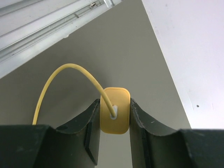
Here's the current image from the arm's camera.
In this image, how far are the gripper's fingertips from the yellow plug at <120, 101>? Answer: roughly 2.3 cm
